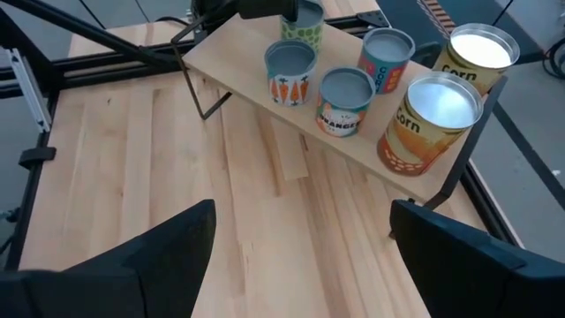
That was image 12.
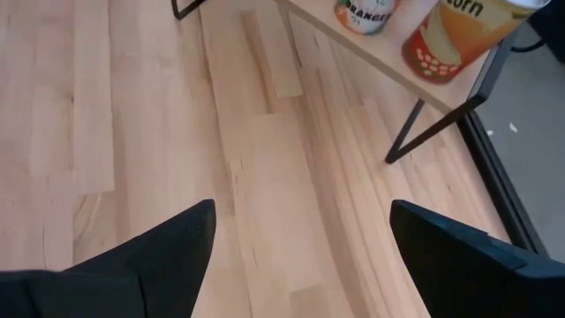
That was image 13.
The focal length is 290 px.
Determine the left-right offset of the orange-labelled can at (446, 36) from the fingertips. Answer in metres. right 0.141 m
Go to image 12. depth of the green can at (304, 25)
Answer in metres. around 0.389 m
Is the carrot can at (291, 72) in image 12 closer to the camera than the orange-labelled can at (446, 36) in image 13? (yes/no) no
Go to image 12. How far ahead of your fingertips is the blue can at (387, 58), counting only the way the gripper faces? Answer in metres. around 0.279 m
